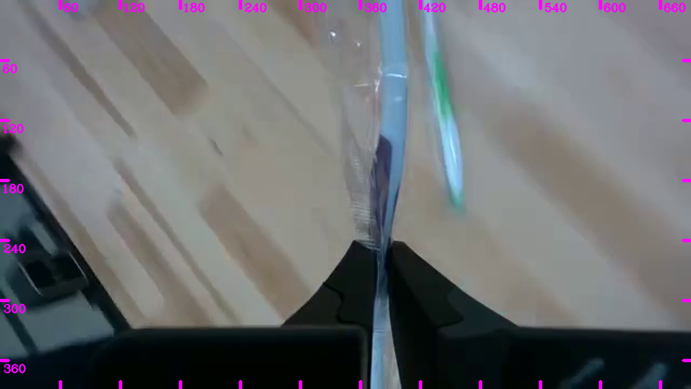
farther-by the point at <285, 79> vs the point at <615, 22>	2.8 inches
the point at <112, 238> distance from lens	14.0 inches
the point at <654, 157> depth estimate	8.7 inches
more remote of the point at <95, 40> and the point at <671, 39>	the point at <95, 40>
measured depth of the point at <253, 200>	12.1 inches
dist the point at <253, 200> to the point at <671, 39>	12.4 inches
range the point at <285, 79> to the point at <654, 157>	10.6 inches
